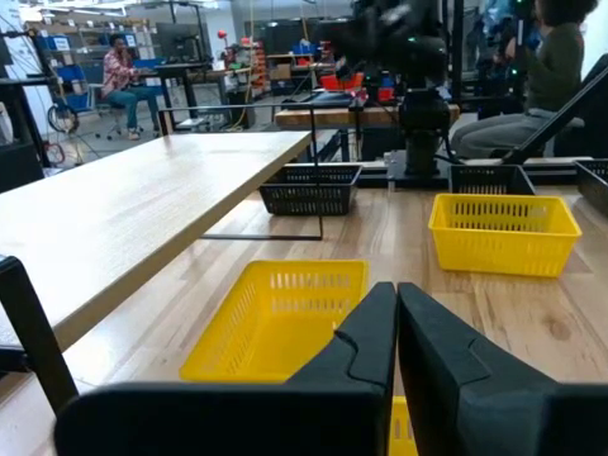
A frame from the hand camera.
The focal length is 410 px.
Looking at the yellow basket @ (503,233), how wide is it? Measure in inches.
5.9

